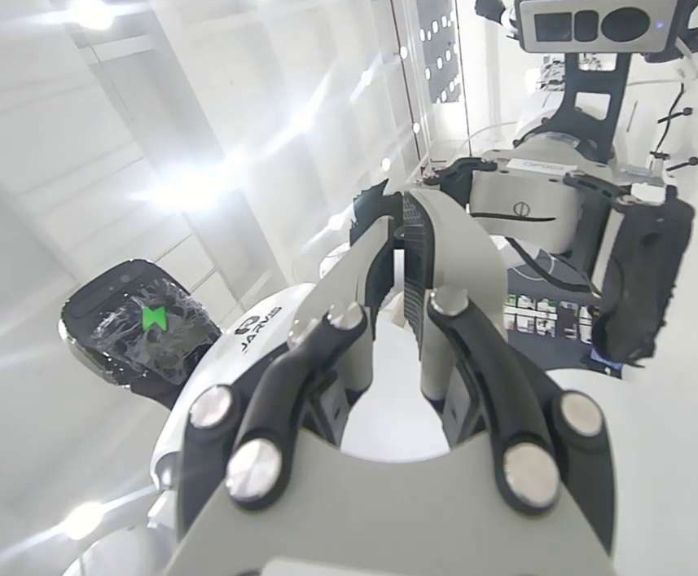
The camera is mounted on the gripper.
- Is the point at <186, 76> nearer than 7 ft to the camera or not?
A) Yes
B) No
- B) No
- What's the camera's distance to the point at <218, 196>?
A) 6 ft
B) 10 ft
C) 15 ft
- C) 15 ft
- how far is the point at <329, 222> from the point at <80, 574> in real life
A) 2 ft
B) 4 ft
C) 8 ft
D) 18 ft
- D) 18 ft
- Depth order question: does the point at <329, 222> come after the point at <629, 285> going away from the camera?
A) Yes
B) No
- A) Yes
- Give me the depth of the point at <64, 502>.
A) 7 ft
B) 13 ft
- B) 13 ft
